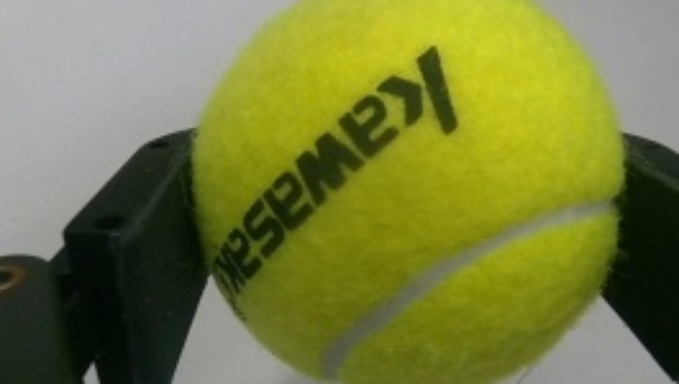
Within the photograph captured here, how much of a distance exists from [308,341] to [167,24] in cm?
20.0

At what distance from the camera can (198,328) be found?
180 millimetres

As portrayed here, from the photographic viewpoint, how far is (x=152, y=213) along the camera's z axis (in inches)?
3.30

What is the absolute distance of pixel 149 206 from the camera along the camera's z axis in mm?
84

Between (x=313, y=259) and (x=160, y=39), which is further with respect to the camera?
(x=160, y=39)

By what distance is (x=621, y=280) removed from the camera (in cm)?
9.7

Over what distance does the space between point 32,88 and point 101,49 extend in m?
0.032

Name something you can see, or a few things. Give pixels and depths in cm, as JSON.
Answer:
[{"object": "ball", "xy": [411, 183], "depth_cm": 7.2}]

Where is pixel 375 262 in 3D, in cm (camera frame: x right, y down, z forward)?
(0.5, 1.0, 7.5)

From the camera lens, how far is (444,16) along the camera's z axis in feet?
0.249

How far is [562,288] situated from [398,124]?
3.3cm

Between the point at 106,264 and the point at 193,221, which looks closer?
the point at 106,264

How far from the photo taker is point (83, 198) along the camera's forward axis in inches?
7.92

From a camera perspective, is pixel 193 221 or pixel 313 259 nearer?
pixel 313 259

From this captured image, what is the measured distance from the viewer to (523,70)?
0.075 m

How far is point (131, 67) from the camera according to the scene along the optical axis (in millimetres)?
236

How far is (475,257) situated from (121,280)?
0.159 feet

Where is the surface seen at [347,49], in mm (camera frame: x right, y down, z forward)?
(1, -19, 76)
